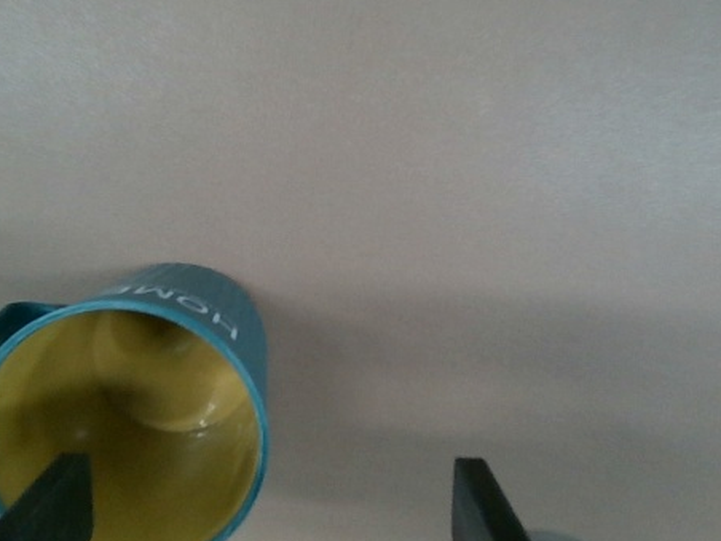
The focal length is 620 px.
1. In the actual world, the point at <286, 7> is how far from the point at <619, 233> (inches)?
6.8 inches.
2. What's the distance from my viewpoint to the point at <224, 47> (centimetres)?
24.5 centimetres.
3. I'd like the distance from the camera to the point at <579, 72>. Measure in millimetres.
264 millimetres.
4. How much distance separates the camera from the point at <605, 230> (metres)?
0.277 metres.
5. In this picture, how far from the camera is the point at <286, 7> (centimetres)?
24.5 centimetres.
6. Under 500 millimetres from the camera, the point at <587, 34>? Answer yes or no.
Yes.
